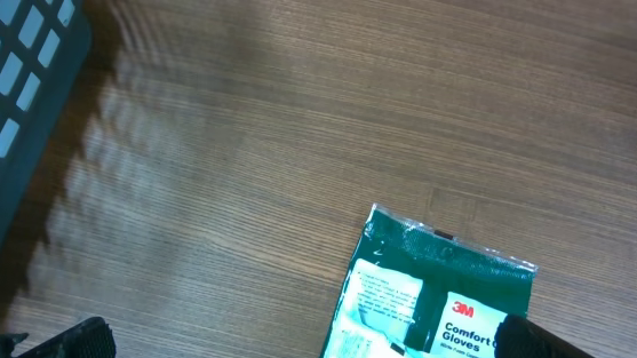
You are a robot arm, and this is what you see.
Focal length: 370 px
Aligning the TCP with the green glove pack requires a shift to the right.
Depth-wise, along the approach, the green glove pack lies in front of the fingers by 150 millimeters.
